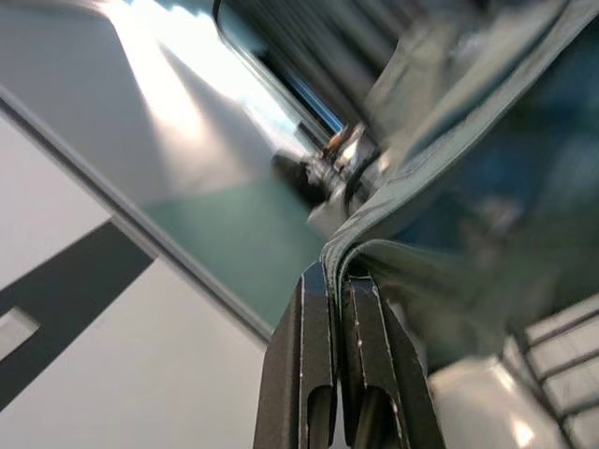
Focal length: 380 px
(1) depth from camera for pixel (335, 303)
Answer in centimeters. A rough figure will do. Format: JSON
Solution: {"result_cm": 8}
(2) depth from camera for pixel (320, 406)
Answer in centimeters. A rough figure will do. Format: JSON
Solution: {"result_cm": 7}
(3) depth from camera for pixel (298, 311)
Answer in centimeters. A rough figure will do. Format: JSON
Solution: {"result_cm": 8}
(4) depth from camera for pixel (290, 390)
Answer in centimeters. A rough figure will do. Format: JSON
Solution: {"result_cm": 7}
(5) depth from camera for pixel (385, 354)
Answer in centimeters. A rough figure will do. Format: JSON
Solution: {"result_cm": 7}
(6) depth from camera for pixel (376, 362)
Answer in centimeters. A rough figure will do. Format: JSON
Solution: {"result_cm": 7}
